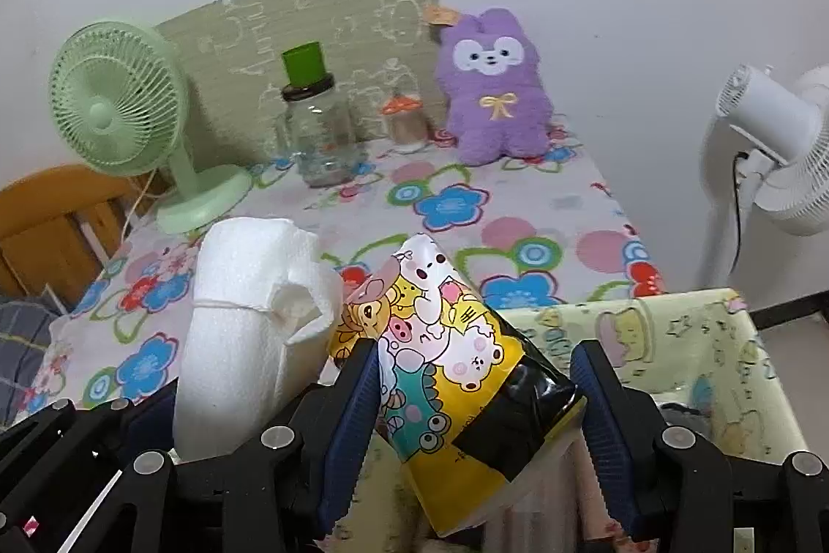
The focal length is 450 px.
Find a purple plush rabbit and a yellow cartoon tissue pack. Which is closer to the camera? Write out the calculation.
Purple plush rabbit: pixel (487, 66), depth ≈ 54.4 cm
Yellow cartoon tissue pack: pixel (475, 410), depth ≈ 10.5 cm
Compare the depths: 10.5 < 54.4
Closer to the camera: yellow cartoon tissue pack
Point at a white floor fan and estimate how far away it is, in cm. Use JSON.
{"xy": [820, 132], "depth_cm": 50.9}
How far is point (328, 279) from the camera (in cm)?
12.0
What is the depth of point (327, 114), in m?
0.53
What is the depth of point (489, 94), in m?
0.54
